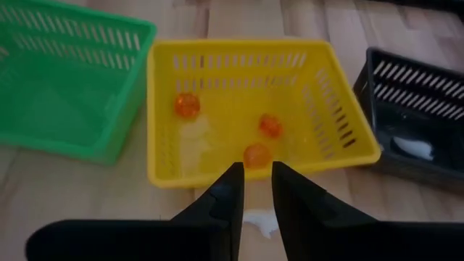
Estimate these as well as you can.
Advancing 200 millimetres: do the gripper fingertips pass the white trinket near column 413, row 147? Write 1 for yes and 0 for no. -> 1
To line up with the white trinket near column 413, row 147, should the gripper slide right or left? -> Right.
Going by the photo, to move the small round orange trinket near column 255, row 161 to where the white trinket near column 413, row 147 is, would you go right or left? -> Right.
